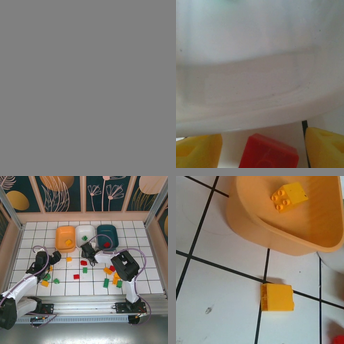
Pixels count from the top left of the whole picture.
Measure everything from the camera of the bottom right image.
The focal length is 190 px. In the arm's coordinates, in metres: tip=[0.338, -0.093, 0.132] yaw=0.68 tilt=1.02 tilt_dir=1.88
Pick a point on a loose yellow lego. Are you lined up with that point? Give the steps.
Loose yellow lego: pixel (276, 297)
Going straight down, the gripper lands at: (188, 313)
Offset right in the image ≈ 0.097 m
Offset up in the image ≈ 0.021 m
Image right, in the arm's axes = (cos(yaw), sin(yaw)) = (cos(0.68), sin(0.68)) = (0.778, 0.629)
Image up, in the arm's axes = (-sin(yaw), cos(yaw)) = (-0.629, 0.778)
Move = offset right * image right + offset up * image up = 0.097 * (0.778, 0.629) + 0.021 * (-0.629, 0.778) = (0.062, 0.077) m
Goal = tip + move = (0.338, -0.093) + (0.062, 0.077) = (0.400, -0.016) m
Distance to move = sqrt(0.062^2 + 0.077^2) = 0.099 m
Lined up (within 0.02 m)? 0.099 >= 0.02, so no
